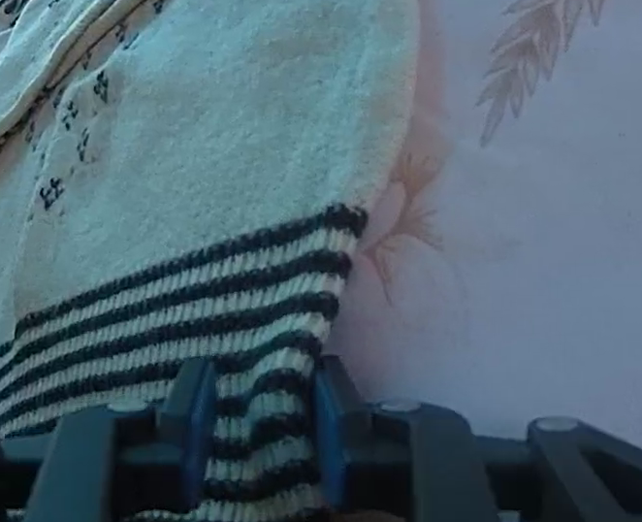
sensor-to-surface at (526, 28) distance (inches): 6
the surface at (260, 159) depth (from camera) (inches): 8
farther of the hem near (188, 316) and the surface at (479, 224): hem near (188, 316)
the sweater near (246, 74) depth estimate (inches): 9
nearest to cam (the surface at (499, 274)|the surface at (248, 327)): surface at (499, 274)
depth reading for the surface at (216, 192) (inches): 8
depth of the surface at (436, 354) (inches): 6
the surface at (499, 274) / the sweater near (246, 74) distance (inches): 5
